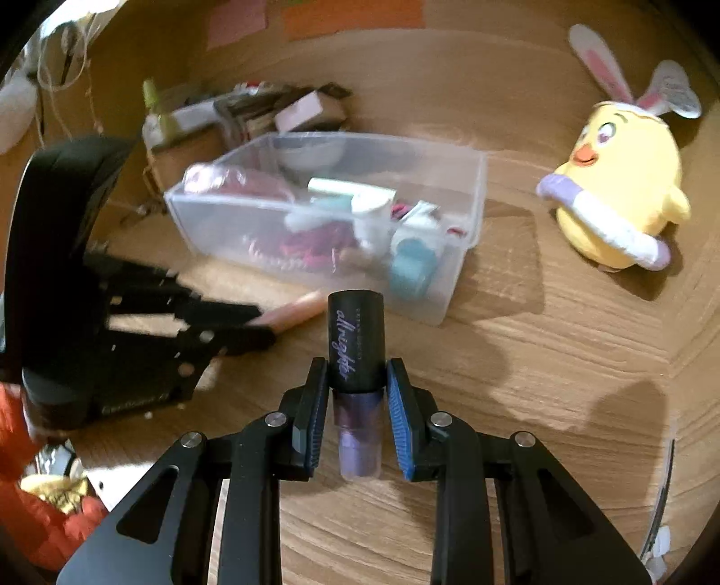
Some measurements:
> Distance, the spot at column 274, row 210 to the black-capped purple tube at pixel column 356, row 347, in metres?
0.102 metres
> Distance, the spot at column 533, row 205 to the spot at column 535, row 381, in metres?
0.248 metres
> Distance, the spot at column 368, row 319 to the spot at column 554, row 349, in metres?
0.143 metres
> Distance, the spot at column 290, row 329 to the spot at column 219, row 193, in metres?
0.114 metres
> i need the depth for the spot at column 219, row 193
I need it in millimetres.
178 millimetres
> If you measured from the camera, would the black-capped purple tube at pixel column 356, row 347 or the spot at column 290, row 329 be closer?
the black-capped purple tube at pixel column 356, row 347
